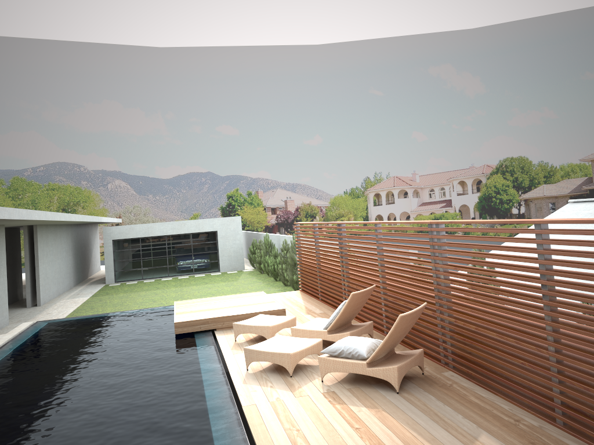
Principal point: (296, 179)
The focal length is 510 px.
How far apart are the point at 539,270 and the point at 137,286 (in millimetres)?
21017

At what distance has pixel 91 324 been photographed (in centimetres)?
1077

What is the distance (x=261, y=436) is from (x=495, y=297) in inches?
103

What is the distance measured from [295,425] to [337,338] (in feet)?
7.90

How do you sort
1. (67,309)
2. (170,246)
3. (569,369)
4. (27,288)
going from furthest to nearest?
(170,246) → (27,288) → (67,309) → (569,369)

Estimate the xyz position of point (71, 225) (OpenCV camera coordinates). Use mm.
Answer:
(-11086, 2239, 25152)

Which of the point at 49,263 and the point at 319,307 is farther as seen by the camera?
the point at 49,263

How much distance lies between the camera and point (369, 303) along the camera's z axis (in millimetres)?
8543

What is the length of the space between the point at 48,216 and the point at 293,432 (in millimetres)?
12121

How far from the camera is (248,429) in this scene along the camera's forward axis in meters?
7.63

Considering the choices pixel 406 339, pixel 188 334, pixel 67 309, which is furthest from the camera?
pixel 67 309

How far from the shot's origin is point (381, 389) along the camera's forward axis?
5536 millimetres

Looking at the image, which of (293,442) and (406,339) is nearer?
(293,442)

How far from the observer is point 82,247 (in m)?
27.9

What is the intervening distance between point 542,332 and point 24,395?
5.99 m

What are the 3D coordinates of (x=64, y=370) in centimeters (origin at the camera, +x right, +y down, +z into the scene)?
(-334, 275, 736)

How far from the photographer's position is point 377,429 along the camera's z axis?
14.9ft

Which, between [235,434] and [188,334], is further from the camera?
[188,334]

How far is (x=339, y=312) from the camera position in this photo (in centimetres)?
721

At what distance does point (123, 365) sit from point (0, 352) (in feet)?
9.89

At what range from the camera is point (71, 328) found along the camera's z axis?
10489mm

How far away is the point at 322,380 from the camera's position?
19.4 ft

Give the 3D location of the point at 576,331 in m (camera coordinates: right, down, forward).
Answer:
(2.18, 1.19, 4.01)
